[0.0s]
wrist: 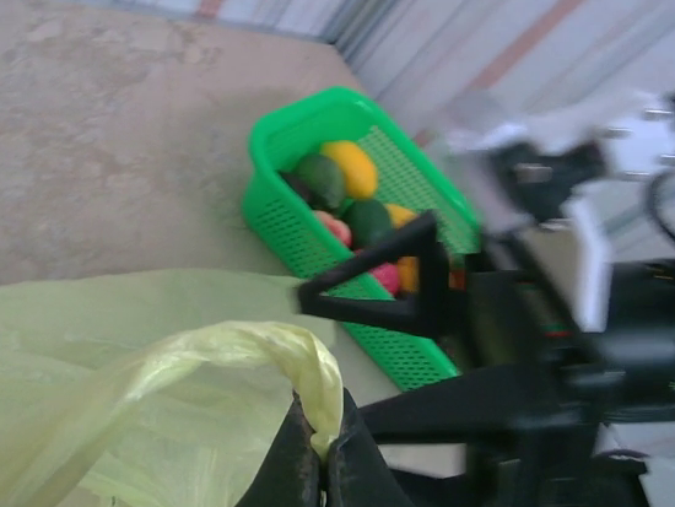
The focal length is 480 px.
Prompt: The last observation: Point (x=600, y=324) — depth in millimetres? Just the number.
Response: 165

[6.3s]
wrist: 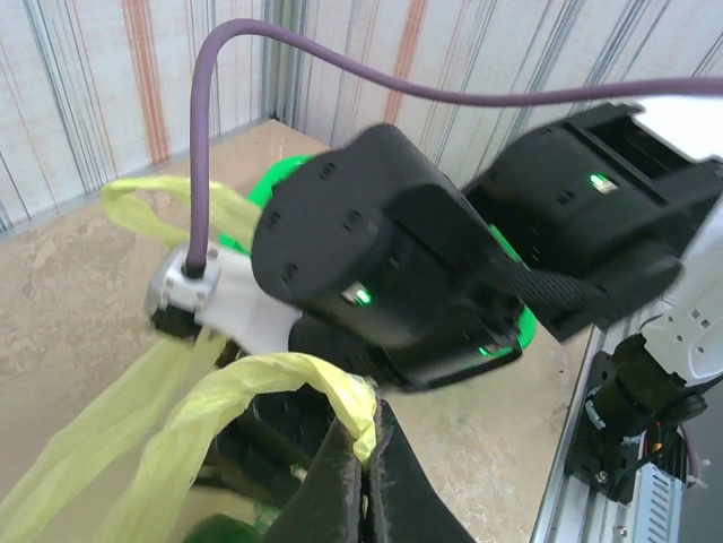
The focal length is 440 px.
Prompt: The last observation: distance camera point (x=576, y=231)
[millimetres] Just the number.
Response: 170

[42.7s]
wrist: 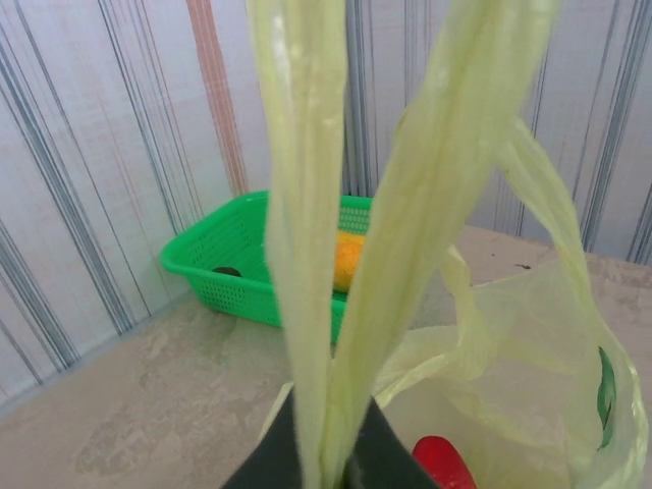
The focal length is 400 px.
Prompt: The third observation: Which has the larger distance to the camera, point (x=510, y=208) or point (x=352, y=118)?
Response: point (x=352, y=118)

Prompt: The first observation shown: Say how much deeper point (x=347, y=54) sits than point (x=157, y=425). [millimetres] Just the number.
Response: 570

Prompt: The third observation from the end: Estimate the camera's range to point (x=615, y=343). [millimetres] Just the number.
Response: 164

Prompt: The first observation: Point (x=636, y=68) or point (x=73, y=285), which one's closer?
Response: point (x=73, y=285)

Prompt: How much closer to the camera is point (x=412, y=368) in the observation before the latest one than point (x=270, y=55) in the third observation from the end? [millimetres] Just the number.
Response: 520

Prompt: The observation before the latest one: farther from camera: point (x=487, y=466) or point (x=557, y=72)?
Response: point (x=557, y=72)

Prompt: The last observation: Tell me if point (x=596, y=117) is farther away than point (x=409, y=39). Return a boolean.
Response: False

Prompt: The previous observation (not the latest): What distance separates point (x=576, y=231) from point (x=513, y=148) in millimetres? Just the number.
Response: 54

